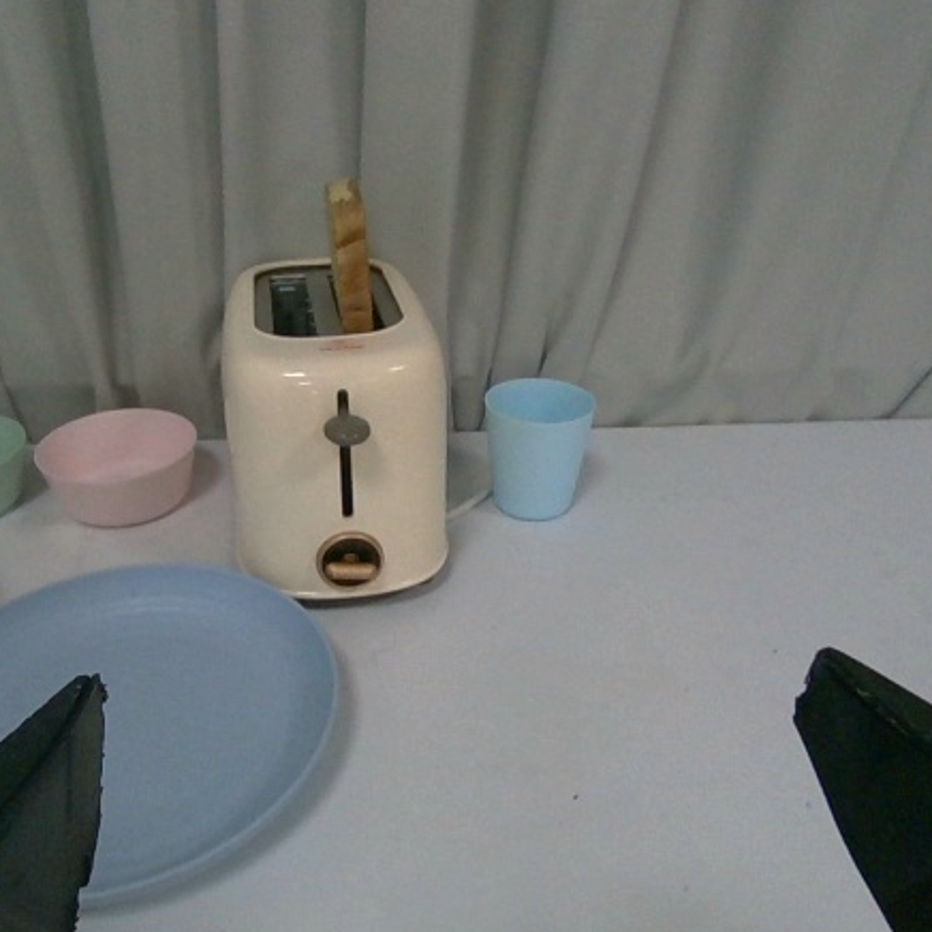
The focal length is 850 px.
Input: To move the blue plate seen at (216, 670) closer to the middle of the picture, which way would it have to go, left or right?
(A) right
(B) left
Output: A
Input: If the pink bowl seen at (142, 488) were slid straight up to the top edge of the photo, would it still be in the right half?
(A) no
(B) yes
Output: A
